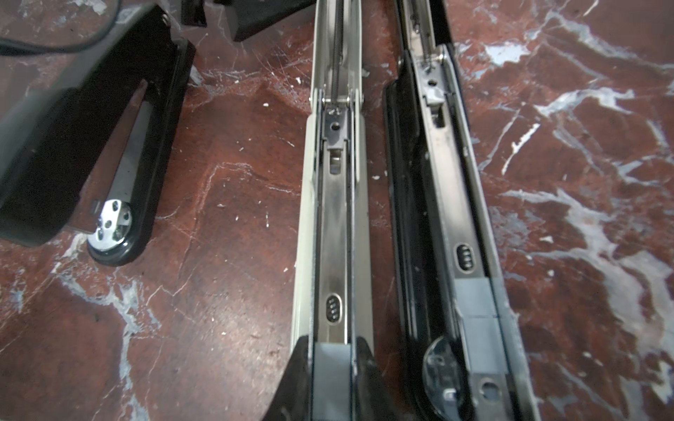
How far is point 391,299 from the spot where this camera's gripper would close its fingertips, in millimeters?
37

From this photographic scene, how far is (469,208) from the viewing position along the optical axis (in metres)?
0.088

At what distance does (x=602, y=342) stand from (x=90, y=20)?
1.320 ft

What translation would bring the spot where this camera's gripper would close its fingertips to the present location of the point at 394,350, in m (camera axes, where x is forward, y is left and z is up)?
(0.011, -0.030, -0.007)

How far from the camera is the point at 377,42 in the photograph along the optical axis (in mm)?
151

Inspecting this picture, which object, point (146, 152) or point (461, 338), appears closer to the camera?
point (461, 338)

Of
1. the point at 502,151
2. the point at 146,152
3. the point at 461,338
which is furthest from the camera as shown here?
the point at 146,152

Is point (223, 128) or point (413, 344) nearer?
point (413, 344)

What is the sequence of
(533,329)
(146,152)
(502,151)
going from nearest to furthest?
(533,329)
(502,151)
(146,152)

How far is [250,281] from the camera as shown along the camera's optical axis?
12.4 centimetres

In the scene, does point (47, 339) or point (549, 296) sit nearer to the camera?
point (549, 296)

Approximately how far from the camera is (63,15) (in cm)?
22.3

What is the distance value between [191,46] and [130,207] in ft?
0.392

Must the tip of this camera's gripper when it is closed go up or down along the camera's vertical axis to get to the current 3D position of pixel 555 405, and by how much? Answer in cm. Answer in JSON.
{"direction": "down", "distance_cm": 1.9}

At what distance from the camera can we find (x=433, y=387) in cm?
9.0

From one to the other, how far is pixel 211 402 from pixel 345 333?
8.4 centimetres

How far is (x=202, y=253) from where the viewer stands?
133 millimetres

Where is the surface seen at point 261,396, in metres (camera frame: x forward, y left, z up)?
(0.108, 0.030, -0.079)

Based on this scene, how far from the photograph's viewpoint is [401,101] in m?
0.119

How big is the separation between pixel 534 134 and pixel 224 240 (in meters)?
0.169

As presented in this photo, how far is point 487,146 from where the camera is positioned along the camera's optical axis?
0.121m

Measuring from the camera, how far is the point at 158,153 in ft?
0.470

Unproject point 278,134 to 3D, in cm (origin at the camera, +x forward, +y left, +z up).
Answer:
(14.5, 3.0, 4.4)

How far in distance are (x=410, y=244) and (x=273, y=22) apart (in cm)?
15.1

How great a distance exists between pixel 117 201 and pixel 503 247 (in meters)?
0.204

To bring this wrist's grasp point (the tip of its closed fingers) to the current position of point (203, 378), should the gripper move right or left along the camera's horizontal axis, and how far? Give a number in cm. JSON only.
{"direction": "left", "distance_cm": 5.9}

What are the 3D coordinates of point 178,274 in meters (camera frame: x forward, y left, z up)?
(0.132, 0.083, -0.033)
